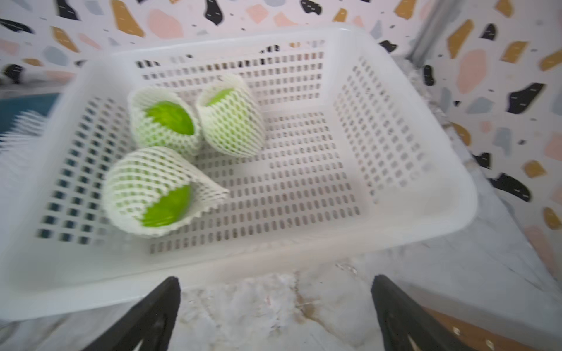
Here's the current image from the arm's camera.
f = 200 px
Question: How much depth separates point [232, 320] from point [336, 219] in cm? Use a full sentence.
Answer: Along the depth axis, point [336, 219] lies beyond point [232, 320] by 4.2 cm.

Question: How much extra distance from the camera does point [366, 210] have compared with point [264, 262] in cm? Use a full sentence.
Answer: With point [264, 262] set to zero depth, point [366, 210] sits at 11.6 cm.

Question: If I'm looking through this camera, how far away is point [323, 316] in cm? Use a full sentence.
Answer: The camera is separated from point [323, 316] by 19.8 cm.

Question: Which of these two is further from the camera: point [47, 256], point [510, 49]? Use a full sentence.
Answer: From the camera's viewpoint, the farther of point [47, 256] and point [510, 49] is point [510, 49].

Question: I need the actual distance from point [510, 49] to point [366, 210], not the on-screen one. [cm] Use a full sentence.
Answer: A straight line from point [510, 49] to point [366, 210] would be 30.0 cm long.

